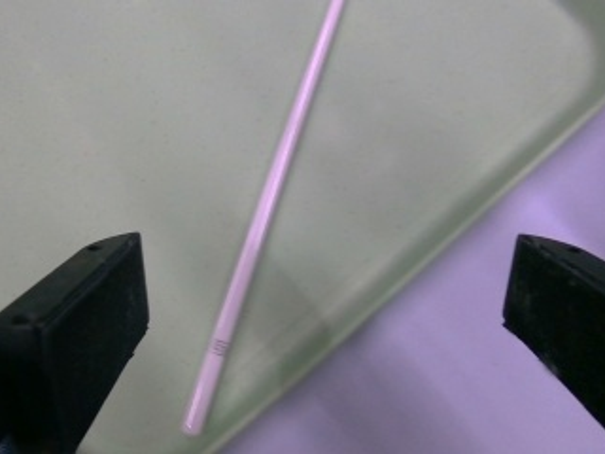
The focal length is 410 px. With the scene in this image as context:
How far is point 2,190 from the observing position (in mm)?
154

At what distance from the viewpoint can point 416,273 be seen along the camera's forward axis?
0.468 feet

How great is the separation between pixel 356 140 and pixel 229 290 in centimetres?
7.4

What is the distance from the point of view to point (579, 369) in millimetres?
74

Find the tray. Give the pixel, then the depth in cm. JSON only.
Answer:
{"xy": [63, 142], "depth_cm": 15.7}

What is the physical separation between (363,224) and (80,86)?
0.408 ft

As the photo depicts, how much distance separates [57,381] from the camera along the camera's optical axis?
0.060 m

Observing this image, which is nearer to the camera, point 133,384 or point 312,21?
point 133,384

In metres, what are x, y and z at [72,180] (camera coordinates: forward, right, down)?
(0.155, -0.088, -0.018)

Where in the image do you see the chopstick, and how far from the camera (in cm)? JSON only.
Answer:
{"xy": [263, 212], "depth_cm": 15.4}

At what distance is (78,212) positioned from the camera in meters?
0.153

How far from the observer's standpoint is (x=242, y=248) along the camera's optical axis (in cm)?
15.2

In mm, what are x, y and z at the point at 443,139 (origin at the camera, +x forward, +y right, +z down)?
(159, 54, -34)

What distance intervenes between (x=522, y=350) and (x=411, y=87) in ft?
0.352

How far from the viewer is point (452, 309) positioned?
15.4 cm

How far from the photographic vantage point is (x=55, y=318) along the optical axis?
0.059 m

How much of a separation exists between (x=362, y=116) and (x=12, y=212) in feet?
0.457
